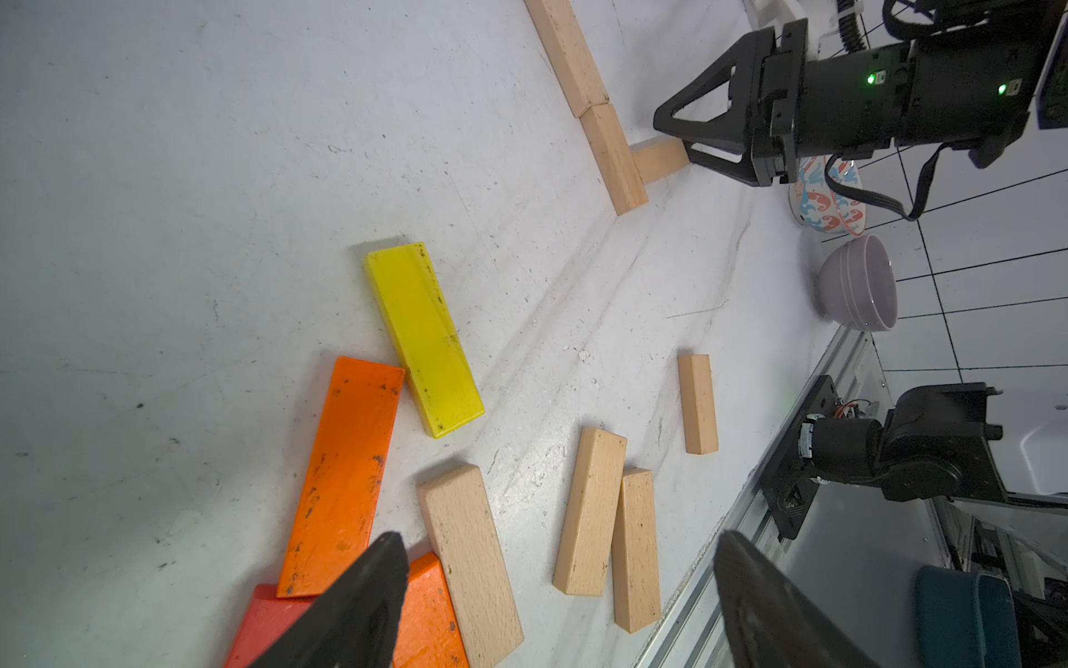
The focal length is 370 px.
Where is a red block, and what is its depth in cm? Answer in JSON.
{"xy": [272, 613], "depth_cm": 13.9}
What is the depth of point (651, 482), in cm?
26.1
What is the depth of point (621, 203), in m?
0.286
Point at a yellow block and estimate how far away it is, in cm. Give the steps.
Location: (402, 274)
Endpoints: (392, 248), (457, 428)
Span in pixels = √((457 − 392)² + (428 − 248)²) = 191 px
Physical span ≈ 8.8 cm
Distance = focal length × physical span ÷ span in pixels = 370 × 8.8 ÷ 191 = 17.0 cm
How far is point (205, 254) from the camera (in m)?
0.152
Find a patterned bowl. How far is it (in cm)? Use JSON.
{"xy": [832, 214], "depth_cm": 44.6}
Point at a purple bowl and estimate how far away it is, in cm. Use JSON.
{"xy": [854, 284], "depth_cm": 44.4}
